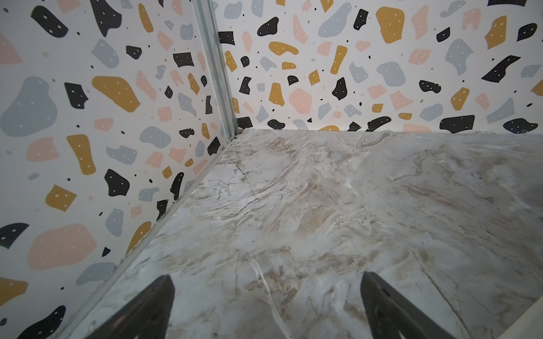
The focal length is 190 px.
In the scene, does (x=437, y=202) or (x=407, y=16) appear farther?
(x=407, y=16)

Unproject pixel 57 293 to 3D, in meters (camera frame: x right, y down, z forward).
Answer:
(-0.262, 0.131, 0.235)

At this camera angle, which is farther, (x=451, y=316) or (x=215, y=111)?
(x=215, y=111)

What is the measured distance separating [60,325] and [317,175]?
1.325ft

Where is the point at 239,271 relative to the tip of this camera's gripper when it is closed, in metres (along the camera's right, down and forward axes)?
(-0.031, 0.047, 0.122)

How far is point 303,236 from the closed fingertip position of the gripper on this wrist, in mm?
155

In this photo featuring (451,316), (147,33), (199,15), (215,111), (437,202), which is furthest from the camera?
(215,111)

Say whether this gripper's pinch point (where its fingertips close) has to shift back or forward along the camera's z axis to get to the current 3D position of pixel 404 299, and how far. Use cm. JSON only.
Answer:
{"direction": "back", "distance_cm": 2.0}

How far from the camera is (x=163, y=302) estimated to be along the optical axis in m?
0.088

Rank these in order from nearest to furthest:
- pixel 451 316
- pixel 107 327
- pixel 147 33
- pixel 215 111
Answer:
pixel 107 327 → pixel 451 316 → pixel 147 33 → pixel 215 111

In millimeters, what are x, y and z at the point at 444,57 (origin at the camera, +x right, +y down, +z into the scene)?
(328, -213, 354)

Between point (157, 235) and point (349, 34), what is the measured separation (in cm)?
47.9

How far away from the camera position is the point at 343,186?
11.93 inches

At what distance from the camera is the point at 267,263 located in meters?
0.220

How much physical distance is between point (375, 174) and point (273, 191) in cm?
17.0

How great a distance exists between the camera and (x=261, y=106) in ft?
1.671

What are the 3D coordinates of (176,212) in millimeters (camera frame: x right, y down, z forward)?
(-145, 49, 302)

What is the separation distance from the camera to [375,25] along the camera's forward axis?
356 millimetres

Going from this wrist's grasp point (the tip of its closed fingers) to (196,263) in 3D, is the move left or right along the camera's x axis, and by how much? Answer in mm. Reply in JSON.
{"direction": "left", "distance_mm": 85}

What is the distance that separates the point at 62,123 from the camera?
0.229 metres

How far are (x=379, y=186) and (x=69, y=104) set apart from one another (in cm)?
43.2

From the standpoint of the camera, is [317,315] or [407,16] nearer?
[317,315]

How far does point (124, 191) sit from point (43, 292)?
13.8 centimetres

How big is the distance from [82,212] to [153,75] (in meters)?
0.230

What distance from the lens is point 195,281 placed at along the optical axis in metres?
0.214

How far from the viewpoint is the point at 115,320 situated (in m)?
0.068

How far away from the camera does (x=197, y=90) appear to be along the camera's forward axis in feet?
1.424
